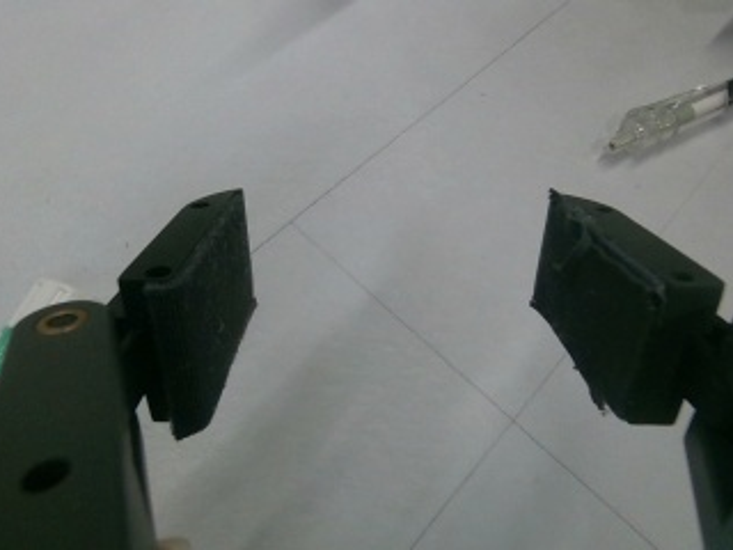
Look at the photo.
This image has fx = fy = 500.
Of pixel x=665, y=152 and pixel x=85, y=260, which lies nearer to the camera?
In the depth comparison of pixel x=665, y=152 and pixel x=85, y=260, the closer one is pixel x=85, y=260.
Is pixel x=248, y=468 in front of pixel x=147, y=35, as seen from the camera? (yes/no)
yes
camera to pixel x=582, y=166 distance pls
Pixel x=582, y=166 sits 182 millimetres from the camera.
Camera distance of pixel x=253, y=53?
From where the picture was taken, pixel x=253, y=53 is about 202 millimetres away.
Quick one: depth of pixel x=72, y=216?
As far as I can tell, pixel x=72, y=216 is 163 millimetres from the camera.
